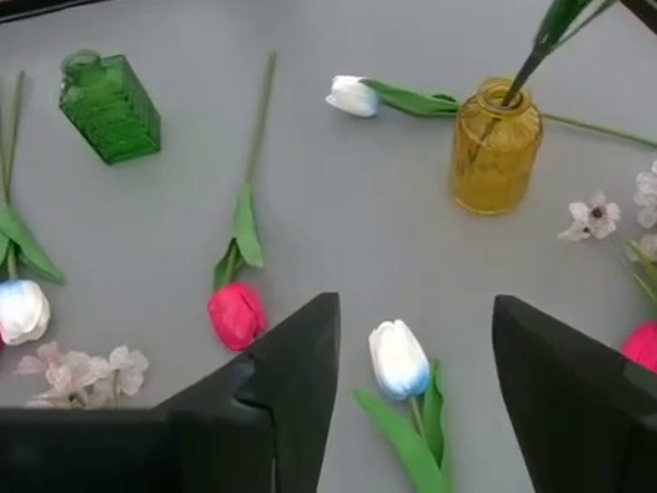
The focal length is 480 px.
Operator: Would it be a mistake to describe the white tulip located at <400, 361> as being to the left of the green vase in this photo?
Robot: yes
Operator: Of the white tulip located at <400, 361> or the green vase, which would a left-moving sweep hit last?
Robot: the green vase
